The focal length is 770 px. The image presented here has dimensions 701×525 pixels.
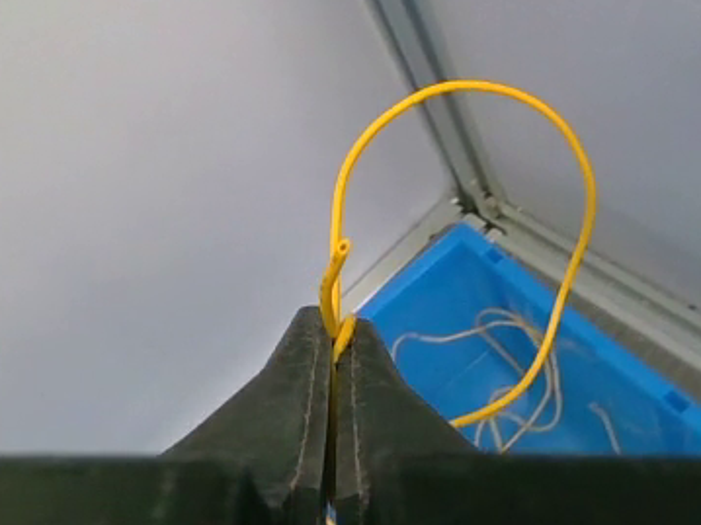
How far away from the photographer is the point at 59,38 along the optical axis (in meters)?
0.42

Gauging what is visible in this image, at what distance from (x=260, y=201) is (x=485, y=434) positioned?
0.23 m

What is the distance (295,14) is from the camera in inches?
19.63

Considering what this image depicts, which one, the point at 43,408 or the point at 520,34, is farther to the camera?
the point at 43,408

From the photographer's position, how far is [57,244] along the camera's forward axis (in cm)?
47.7

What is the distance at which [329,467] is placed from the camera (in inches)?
3.62

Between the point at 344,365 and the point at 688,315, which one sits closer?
the point at 344,365

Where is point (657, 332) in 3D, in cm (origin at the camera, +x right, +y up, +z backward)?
(21.1, -4.8, -52.6)

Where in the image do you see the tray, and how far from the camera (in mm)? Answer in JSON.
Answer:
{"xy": [639, 391], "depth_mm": 380}

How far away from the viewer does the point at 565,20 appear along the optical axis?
16.33 inches

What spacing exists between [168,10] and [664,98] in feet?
0.93

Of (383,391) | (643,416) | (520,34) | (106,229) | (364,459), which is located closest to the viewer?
(364,459)

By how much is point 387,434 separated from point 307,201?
19.50 inches

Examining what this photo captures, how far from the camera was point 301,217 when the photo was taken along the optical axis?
1.913 feet

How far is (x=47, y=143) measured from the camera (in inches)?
17.47

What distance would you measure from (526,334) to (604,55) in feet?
0.57

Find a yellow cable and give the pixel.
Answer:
[487,86]

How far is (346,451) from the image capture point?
8.5 centimetres

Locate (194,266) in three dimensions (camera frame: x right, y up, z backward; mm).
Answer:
(-111, -3, -545)
